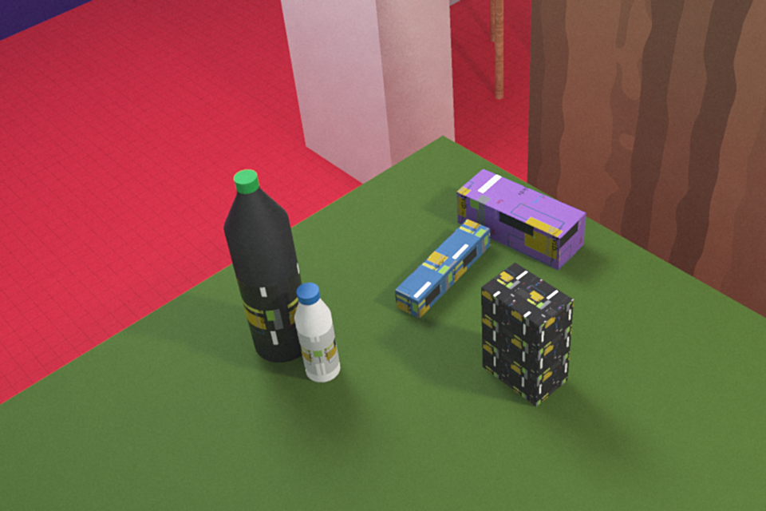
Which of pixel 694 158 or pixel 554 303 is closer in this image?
pixel 554 303

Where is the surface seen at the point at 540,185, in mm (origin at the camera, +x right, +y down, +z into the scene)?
(340, -151, 2021)

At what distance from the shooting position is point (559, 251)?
143.6cm

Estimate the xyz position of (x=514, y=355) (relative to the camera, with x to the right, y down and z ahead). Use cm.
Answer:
(17.5, 13.4, 124.9)

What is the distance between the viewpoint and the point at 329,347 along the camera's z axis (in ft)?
4.262

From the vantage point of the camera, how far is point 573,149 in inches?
74.03

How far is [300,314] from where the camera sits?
49.65 inches

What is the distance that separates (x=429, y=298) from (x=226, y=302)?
324 millimetres

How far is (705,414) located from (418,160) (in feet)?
2.306

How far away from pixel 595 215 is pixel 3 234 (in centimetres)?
185.8

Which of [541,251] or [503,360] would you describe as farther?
[541,251]

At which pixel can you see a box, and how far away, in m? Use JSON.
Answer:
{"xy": [523, 218], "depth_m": 1.458}

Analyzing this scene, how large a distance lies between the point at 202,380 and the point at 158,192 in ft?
5.593

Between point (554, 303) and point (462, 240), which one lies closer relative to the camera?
point (554, 303)

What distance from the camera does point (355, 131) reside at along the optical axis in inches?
108.94

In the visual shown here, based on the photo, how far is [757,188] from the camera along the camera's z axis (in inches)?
61.91

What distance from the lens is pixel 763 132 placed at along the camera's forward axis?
4.943ft

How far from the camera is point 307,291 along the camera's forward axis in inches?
49.08
